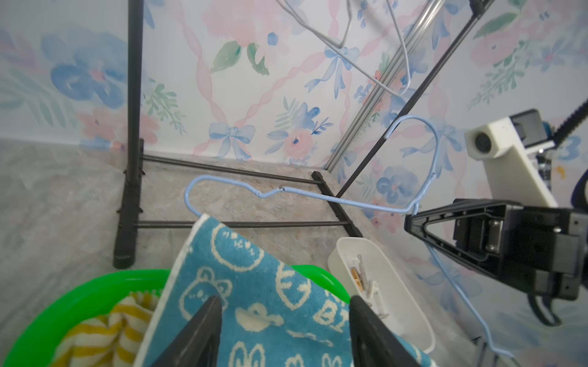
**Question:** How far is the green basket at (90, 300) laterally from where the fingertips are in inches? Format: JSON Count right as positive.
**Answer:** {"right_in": -7.7}

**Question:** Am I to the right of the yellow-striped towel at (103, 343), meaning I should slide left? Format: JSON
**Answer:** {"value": true}

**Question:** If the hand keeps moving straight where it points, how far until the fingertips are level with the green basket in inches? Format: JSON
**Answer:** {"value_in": 2.8}

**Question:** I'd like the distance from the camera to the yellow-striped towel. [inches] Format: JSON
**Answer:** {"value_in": 7.5}

